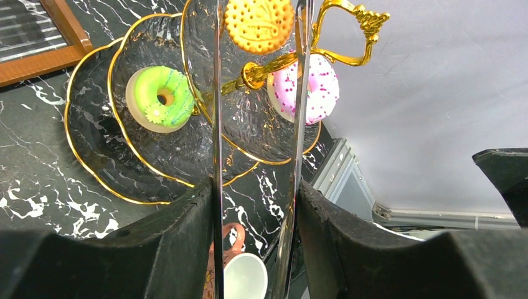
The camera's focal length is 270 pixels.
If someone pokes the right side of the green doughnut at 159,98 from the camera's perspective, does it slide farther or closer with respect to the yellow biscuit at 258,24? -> farther
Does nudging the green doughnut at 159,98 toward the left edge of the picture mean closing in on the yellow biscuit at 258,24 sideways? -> no
